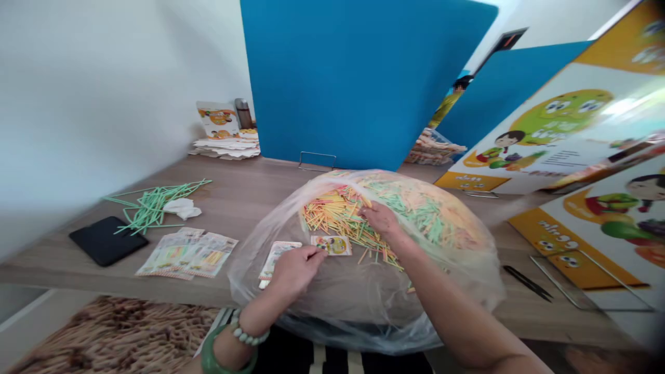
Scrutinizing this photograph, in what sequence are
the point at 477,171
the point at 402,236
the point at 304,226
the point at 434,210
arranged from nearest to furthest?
the point at 402,236
the point at 304,226
the point at 434,210
the point at 477,171

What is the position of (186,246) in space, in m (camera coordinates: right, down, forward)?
(-0.317, 0.179, 0.364)

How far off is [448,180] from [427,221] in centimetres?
32.4

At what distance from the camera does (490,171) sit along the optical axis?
0.635 meters

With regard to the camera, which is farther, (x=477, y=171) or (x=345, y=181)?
(x=477, y=171)

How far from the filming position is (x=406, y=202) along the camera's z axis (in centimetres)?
49.1

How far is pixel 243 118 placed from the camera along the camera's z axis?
93.3 centimetres

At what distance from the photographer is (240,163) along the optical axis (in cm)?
68.1

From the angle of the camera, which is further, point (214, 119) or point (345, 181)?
point (214, 119)

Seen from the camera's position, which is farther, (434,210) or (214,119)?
(214,119)

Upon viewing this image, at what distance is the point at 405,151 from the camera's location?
2.108 ft

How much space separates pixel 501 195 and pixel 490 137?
49.2 cm

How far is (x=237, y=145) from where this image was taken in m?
0.687

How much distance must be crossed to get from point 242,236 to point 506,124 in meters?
0.849

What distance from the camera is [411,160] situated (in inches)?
34.90

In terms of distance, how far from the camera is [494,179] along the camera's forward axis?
677 millimetres

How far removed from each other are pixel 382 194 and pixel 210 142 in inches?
28.83

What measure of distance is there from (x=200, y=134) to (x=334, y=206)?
29.32 inches

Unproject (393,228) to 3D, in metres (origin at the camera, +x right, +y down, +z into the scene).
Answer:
(0.130, 0.109, 0.319)

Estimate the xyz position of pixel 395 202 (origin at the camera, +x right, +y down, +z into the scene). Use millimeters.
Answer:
(203, 64, 484)

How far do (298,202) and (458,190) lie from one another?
2.321ft

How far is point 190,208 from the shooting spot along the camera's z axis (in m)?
0.464

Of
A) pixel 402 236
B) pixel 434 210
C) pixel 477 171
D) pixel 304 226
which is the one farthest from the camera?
pixel 477 171
